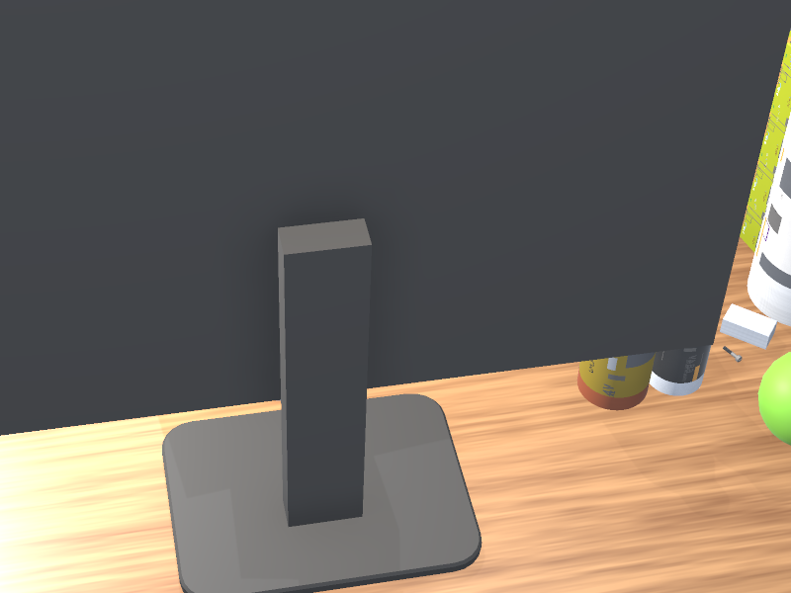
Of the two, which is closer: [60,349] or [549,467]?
[60,349]

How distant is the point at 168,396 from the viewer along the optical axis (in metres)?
1.11

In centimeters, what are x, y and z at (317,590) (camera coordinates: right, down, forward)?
(-5.5, 20.8, 116.3)

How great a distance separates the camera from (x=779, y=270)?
1347 millimetres

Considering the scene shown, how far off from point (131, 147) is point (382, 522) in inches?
14.87

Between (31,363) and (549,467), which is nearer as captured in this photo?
(31,363)

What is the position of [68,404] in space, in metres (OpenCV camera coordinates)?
(-0.218, 0.072, 1.097)

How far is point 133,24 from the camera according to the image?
0.90 meters

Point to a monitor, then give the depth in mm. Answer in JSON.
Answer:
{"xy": [355, 239], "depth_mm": 1018}

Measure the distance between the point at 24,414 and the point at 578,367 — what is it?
46.3 cm

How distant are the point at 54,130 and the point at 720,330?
64.3cm

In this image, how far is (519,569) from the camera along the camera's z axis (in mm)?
1187

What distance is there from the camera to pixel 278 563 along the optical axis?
46.08 inches

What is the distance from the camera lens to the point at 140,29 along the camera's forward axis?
903 mm

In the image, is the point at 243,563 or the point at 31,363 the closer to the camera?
the point at 31,363

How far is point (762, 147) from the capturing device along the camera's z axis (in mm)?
1382

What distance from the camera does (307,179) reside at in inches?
39.48

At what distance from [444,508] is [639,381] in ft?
0.63
